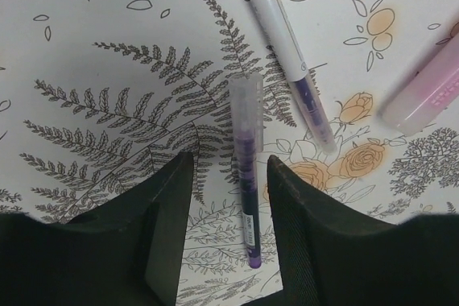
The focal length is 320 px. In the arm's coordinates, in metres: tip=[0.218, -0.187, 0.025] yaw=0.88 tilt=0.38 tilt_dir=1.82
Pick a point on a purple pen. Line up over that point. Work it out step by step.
Purple pen: pixel (246, 169)
Spot straight below the gripper: (223, 149)
Error right in the picture ~ 0.010 m
Error up in the picture ~ -0.010 m
Picture right, in the arm's axes = (cos(yaw), sin(yaw)) = (cos(0.88), sin(0.88)) = (0.637, 0.771)
Picture up, in the arm's axes = (-sin(yaw), cos(yaw)) = (-0.771, 0.637)
Move = error right * picture right + error up * picture up = 0.010 * (0.637, 0.771) + (-0.010) * (-0.771, 0.637) = (0.014, 0.001) m
New position = tip + move = (0.218, -0.187) + (0.014, 0.001) = (0.232, -0.186) m
Length of the move = sqrt(0.014**2 + 0.001**2) = 0.014 m
Lined up already (within 0.02 m)? 0.014 < 0.02, so yes
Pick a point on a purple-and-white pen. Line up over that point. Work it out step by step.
Purple-and-white pen: pixel (279, 18)
Spot straight below the gripper: (223, 149)
Error right in the picture ~ 0.021 m
Error up in the picture ~ 0.064 m
Picture right, in the arm's axes = (cos(yaw), sin(yaw)) = (cos(0.88), sin(0.88)) = (0.637, 0.771)
Picture up, in the arm's axes = (-sin(yaw), cos(yaw)) = (-0.771, 0.637)
Move = error right * picture right + error up * picture up = 0.021 * (0.637, 0.771) + 0.064 * (-0.771, 0.637) = (-0.036, 0.057) m
New position = tip + move = (0.218, -0.187) + (-0.036, 0.057) = (0.182, -0.130) m
Length of the move = sqrt((-0.036)**2 + 0.057**2) = 0.067 m
Lined up already (within 0.02 m)? 0.067 >= 0.02, so no
